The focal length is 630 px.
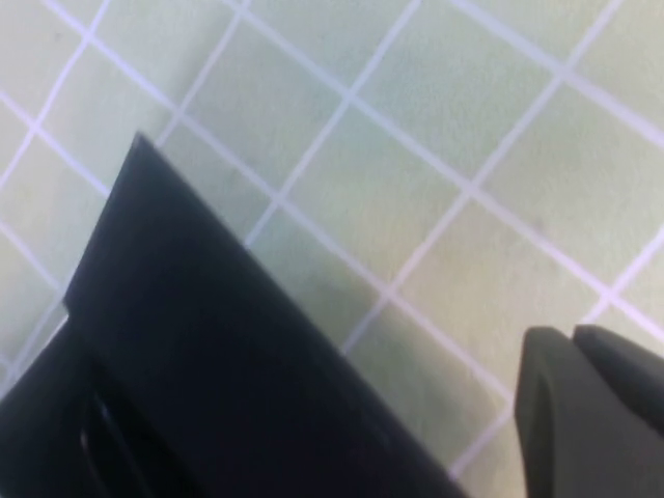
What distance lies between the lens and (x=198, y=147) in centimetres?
21.7

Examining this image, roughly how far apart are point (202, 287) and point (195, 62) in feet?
0.292

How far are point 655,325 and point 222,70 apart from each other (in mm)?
154

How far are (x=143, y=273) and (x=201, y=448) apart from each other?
0.053 metres

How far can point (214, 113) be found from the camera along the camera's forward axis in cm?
21.5

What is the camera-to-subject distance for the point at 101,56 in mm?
229

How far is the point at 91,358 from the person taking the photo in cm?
19.6

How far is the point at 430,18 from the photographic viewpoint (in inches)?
7.51

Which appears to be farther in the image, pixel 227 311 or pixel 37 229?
pixel 37 229

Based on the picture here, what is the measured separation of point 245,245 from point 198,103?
2.04 inches

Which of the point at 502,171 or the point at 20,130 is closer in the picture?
the point at 502,171

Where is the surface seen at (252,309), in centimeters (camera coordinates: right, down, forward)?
(-2.0, 1.2, 16.6)

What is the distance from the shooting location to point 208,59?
0.706 feet

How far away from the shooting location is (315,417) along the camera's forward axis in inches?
6.42

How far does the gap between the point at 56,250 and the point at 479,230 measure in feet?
0.507

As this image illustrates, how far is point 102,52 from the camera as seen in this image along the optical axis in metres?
0.229

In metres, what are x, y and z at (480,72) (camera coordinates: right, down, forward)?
(0.044, -0.056, 0.186)

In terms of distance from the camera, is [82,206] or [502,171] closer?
[502,171]

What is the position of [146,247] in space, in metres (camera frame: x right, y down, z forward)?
(-0.052, -0.004, 0.178)

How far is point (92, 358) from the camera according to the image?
196 millimetres

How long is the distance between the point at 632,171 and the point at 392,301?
76 mm
